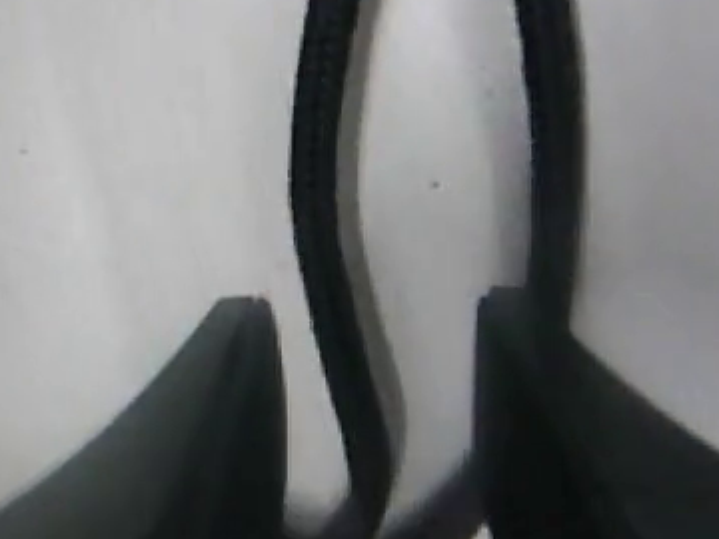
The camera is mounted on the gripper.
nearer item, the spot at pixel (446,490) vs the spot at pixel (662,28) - The spot at pixel (662,28)
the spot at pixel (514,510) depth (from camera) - 3.9 inches
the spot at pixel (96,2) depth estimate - 5.8 inches
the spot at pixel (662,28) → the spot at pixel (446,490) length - 3.1 inches
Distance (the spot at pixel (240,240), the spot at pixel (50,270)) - 1.4 inches
